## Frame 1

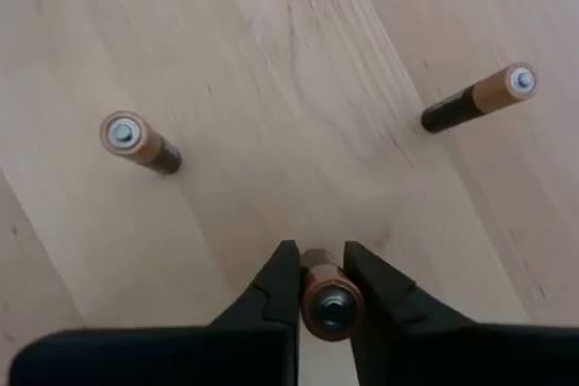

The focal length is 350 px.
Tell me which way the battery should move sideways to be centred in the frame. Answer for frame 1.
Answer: left
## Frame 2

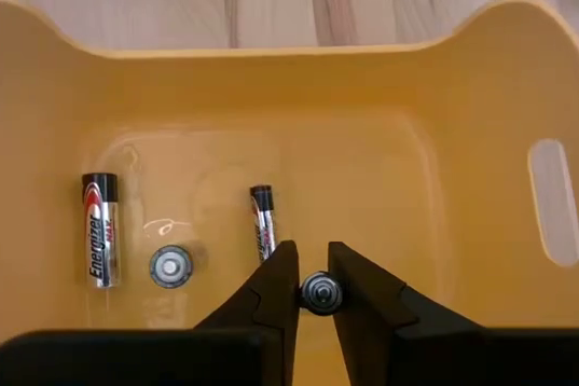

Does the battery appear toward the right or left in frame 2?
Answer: left
